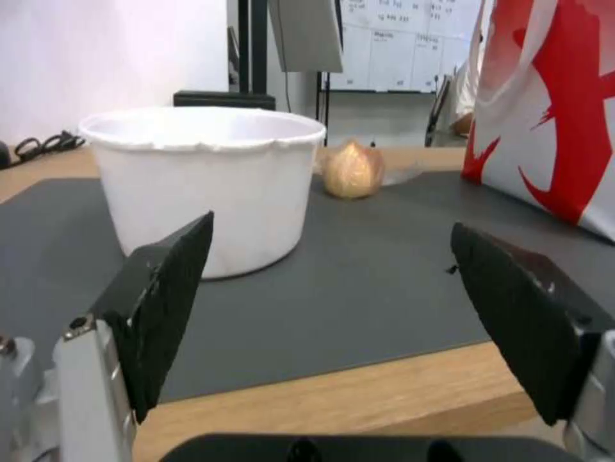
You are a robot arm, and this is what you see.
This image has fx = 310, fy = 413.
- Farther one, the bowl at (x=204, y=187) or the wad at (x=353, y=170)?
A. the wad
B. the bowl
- A
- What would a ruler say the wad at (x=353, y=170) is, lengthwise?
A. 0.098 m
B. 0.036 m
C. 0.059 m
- A
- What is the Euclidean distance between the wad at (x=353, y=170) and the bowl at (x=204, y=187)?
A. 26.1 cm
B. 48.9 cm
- A
